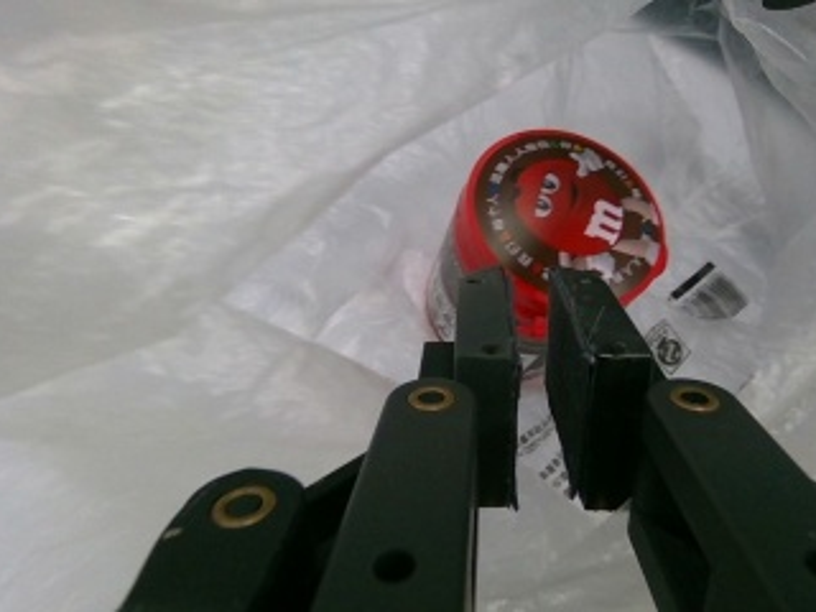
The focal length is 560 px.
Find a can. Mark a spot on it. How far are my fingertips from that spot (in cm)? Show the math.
Where the fingertips would meet: at (521, 316), depth ≈ 11.2 cm
Can: at (557, 202), depth ≈ 16.4 cm
Forward = object depth - fingertip depth = 16.4 - 11.2 = 5.2 cm
Right of the fingertips ≈ 1.5 cm
Down from the fingertips ≈ -3.3 cm
Total distance = √(forward² + right² + down²) = √(5.2² + 1.5² + (-3.3)²) = 6.3 cm
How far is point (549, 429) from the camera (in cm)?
21.2
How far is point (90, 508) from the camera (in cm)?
17.3
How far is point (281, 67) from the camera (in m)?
0.257
